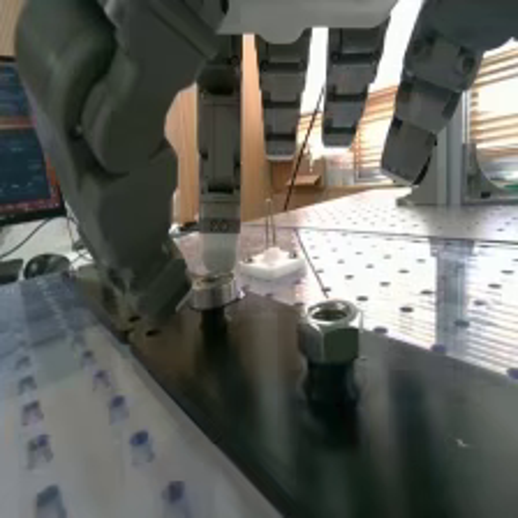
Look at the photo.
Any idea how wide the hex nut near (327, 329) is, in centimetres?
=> about 1.6 cm
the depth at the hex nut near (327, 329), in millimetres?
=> about 89 mm
